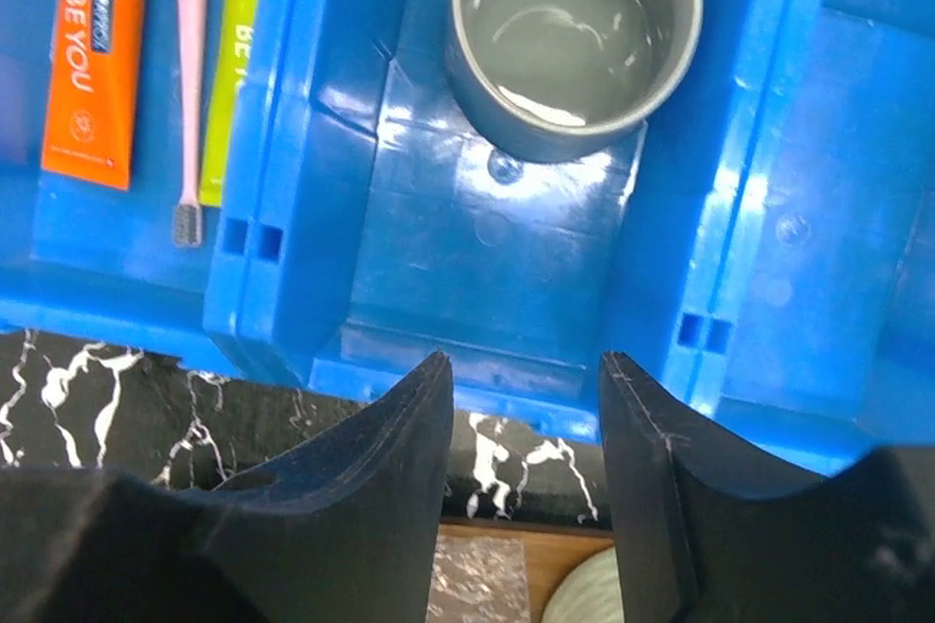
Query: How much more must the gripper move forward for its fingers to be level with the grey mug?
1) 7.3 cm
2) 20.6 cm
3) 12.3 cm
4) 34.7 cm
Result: 2
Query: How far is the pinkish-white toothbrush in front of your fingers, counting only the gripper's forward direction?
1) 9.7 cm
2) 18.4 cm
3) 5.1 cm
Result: 2
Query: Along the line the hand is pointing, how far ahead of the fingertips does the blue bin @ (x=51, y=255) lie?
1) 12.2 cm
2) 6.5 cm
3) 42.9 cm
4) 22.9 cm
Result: 1
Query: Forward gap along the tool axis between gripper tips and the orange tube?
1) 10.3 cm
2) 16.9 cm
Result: 2
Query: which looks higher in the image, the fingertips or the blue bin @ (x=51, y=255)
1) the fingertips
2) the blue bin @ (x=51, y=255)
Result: 2
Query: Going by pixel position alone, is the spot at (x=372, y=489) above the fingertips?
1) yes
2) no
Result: 2
